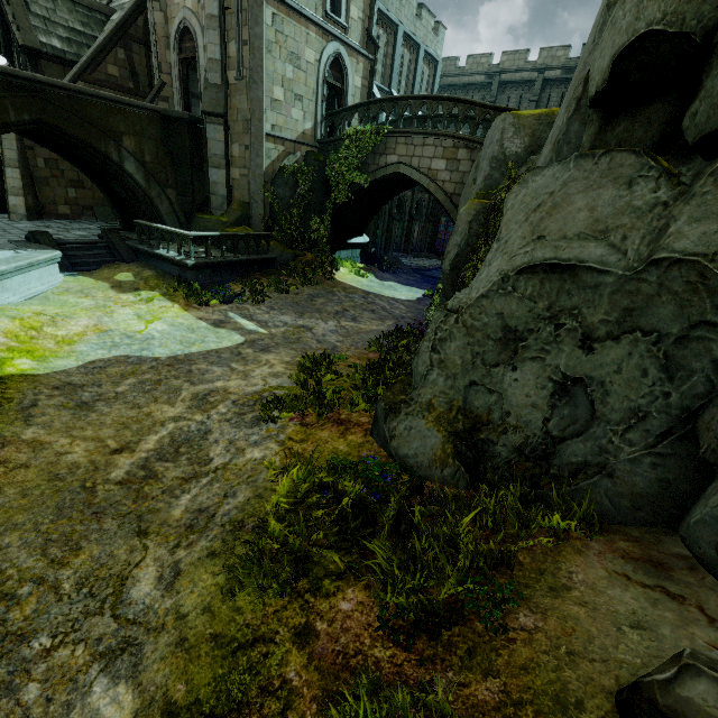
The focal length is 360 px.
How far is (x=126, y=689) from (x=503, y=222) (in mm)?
7047

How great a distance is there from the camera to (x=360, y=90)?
61.7 ft

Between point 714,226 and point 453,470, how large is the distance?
3.62 meters

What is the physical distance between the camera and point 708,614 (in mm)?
2549

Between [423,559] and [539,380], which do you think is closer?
[423,559]

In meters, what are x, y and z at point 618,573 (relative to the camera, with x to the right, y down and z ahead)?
(2.16, 1.79, 2.99)

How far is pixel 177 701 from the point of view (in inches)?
121

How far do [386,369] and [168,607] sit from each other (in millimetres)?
5581

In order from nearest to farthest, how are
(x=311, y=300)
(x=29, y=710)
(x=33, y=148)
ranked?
(x=29, y=710), (x=311, y=300), (x=33, y=148)

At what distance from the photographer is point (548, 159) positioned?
22.5 feet

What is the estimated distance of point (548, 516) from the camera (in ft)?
11.7

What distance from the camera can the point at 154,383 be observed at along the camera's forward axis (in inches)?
301

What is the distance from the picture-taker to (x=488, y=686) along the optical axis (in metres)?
2.54

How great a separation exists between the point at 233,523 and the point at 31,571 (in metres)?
2.11

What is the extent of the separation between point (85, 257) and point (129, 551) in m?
13.3

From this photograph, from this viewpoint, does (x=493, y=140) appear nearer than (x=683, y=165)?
No

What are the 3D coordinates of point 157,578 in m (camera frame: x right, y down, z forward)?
(-2.35, 2.56, 4.18)

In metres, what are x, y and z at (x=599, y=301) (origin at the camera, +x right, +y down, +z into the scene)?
(2.77, -0.66, 4.13)

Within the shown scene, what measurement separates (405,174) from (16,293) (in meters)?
14.2

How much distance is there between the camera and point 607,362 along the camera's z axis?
13.3 ft

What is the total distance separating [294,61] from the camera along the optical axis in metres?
15.1

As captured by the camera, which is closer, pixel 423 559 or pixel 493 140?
pixel 423 559

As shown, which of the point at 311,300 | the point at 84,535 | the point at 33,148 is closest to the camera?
the point at 84,535
